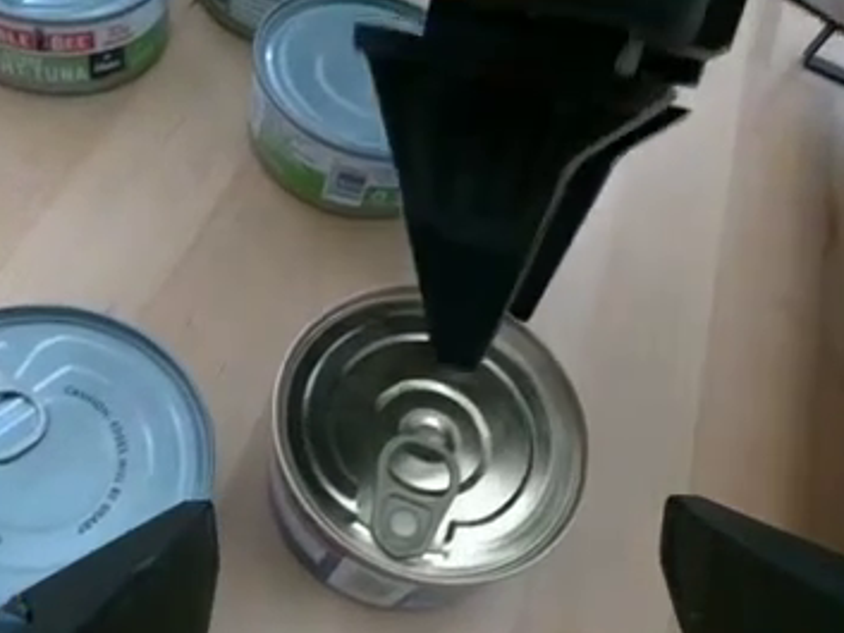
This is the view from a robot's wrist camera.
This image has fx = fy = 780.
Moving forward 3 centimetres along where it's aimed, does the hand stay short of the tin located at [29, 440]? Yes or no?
Yes
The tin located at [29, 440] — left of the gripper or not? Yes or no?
Yes
